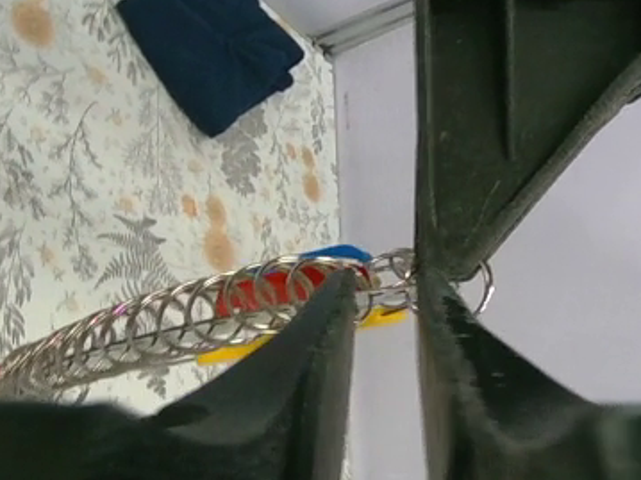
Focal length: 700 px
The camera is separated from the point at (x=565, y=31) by 174 mm.
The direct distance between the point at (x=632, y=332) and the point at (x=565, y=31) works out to 619 mm.
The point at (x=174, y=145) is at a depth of 692 mm.
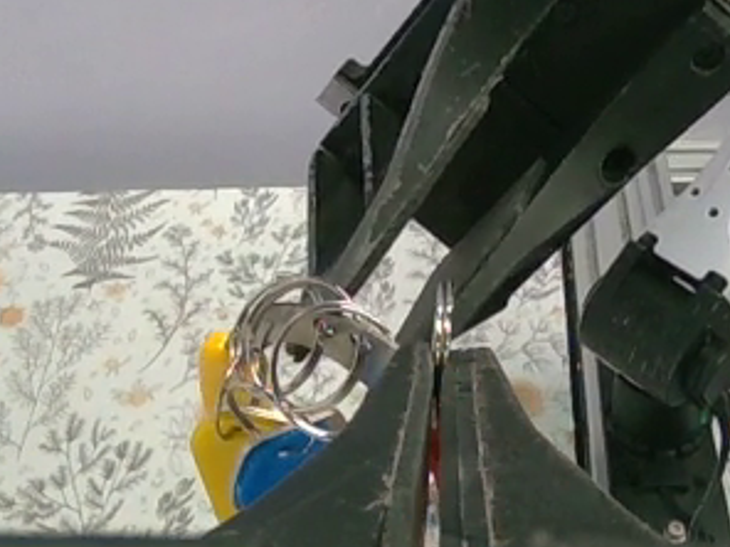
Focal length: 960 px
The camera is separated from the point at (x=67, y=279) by 802 mm.
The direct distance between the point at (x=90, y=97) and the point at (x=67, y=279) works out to 175 mm.
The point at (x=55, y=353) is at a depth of 744 mm.
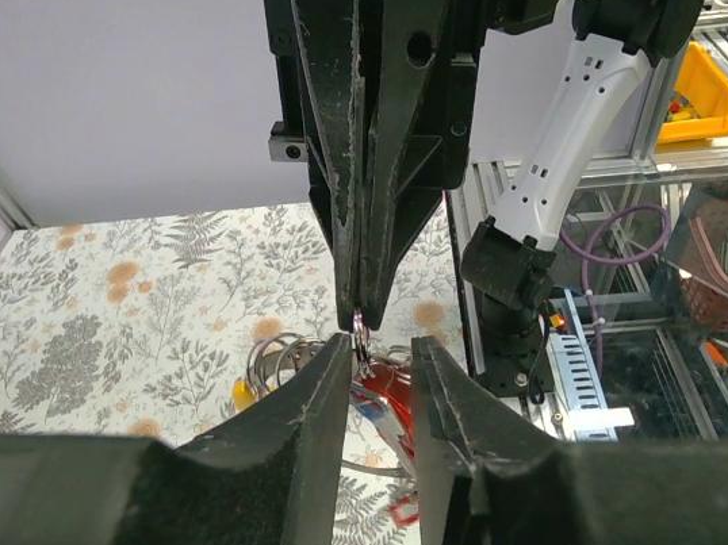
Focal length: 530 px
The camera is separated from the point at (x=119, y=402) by 628 mm.
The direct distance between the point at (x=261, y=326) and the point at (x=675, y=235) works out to 559 mm.
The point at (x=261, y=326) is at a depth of 674 mm.
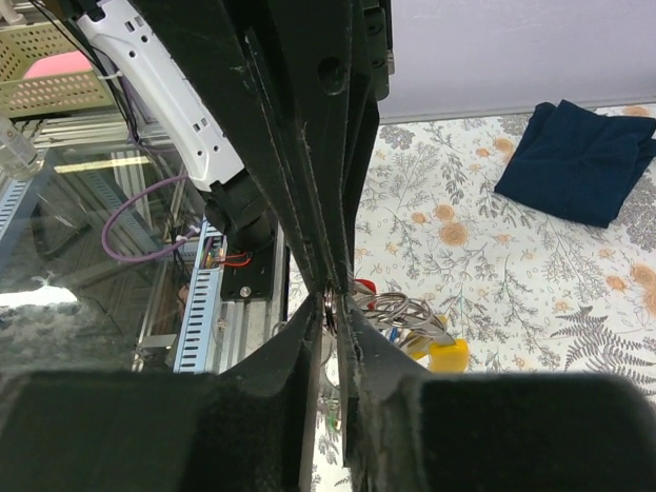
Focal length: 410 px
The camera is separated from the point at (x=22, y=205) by 708 mm.
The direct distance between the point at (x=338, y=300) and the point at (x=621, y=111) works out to 784 mm.
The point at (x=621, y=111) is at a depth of 689 mm.
